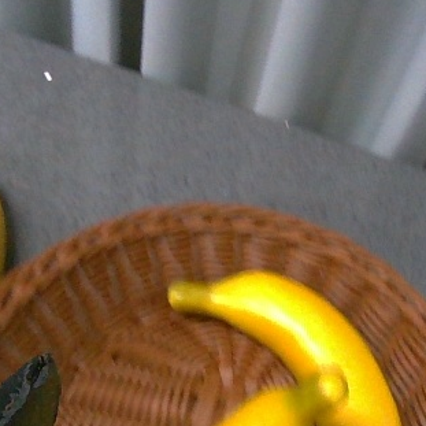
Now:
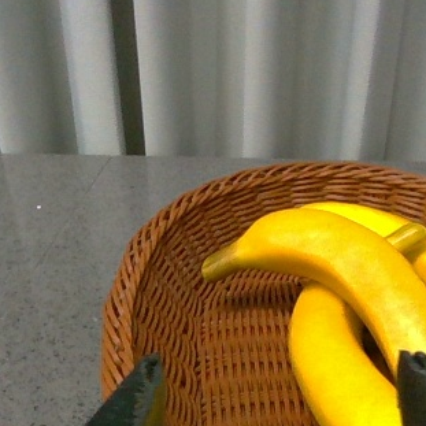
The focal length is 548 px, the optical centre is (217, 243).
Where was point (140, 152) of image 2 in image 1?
[135, 65]
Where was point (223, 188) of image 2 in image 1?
[147, 229]
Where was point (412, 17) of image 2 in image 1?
out of view
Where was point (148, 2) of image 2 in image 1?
out of view
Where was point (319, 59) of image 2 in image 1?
[387, 16]
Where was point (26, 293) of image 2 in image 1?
out of view
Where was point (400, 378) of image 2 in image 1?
on the gripper
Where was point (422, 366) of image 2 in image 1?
on the gripper
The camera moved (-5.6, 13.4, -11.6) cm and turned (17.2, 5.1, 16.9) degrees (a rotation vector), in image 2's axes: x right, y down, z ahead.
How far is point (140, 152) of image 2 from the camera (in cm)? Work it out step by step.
Match in image 1: (135, 65)
Lens distortion: small
Corrected for the turn = (135, 65) rotated by (-17.2, -5.1, -16.9) degrees = (66, 269)
Disparity in y = 269 - 152 = 117 px
Pixels from centre = 269 - 243 = 26 px
Depth = (focal length × move down - pixels from centre × move ahead) / disparity = (548 × 13.4 - 26 × (-11.6)) / 117 = (7343.2 - (-301.6)) / 117 = 7644.8 / 117 = 65.3 cm
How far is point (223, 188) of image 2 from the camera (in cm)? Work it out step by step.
Match in image 1: (147, 229)
Lens distortion: small
Corrected for the turn = (147, 229) rotated by (-17.2, -5.1, -16.9) degrees = (117, 426)
Disparity in y = 426 - 188 = 238 px
Pixels from centre = 426 - 243 = 183 px
Depth = (focal length × move down - pixels from centre × move ahead) / disparity = (548 × 13.4 - 183 × (-11.6)) / 238 = (7343.2 - (-2122.8)) / 238 = 9466 / 238 = 39.8 cm
